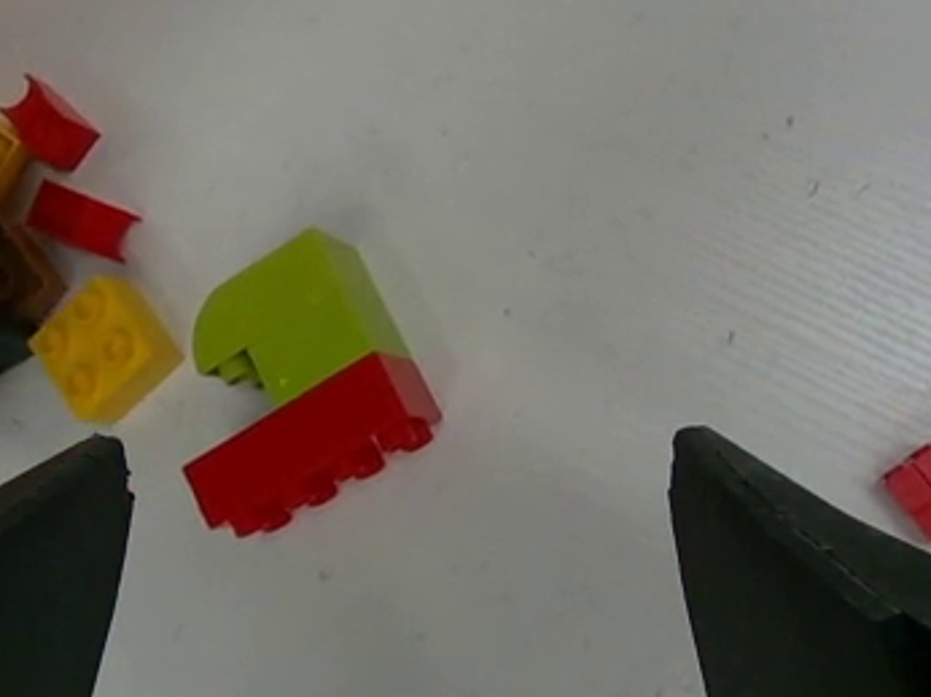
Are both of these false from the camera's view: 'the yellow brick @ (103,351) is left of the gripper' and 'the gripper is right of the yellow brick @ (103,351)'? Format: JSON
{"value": "no"}
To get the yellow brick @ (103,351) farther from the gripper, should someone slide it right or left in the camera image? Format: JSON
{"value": "left"}
